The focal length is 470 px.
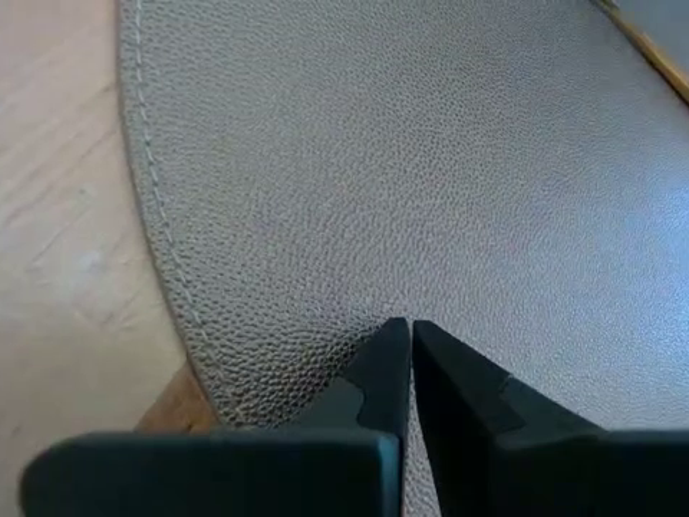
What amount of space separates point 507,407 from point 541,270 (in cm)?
9.0

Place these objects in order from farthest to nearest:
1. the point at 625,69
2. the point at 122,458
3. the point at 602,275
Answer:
the point at 625,69
the point at 602,275
the point at 122,458

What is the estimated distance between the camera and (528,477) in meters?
0.05

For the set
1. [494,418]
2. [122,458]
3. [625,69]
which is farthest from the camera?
[625,69]

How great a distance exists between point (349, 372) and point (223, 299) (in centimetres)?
3.4

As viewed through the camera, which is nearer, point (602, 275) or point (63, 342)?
point (63, 342)

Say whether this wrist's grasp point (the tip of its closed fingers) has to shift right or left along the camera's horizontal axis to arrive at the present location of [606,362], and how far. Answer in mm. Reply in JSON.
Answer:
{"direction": "right", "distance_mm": 70}

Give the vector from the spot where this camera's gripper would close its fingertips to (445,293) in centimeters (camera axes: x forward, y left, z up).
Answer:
(1.4, -1.0, 1.1)

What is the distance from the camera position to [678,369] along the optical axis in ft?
0.55

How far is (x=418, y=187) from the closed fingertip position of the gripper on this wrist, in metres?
0.04

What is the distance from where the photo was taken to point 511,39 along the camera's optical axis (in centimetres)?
16.1

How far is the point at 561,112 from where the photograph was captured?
0.547 ft

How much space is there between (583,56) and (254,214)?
0.16 metres

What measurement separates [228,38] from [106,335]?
0.229ft

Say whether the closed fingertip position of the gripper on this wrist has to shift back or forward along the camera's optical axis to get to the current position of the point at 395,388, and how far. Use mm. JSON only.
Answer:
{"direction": "back", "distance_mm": 39}

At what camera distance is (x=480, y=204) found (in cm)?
13.6

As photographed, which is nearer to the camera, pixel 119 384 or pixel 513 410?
pixel 513 410

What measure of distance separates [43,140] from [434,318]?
0.09m

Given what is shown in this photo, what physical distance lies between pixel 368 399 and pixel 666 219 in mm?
183

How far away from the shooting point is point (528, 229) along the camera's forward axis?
5.67 inches

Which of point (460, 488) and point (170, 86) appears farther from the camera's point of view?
point (170, 86)

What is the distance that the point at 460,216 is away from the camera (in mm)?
131

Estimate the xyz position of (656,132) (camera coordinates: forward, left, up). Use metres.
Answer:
(0.198, -0.140, 0.056)

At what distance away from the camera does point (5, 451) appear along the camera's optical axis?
78mm

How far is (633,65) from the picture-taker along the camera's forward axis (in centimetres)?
20.2

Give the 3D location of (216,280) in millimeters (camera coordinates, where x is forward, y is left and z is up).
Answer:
(96, 26, -5)

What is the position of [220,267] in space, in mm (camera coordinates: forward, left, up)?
(96, 25, -2)
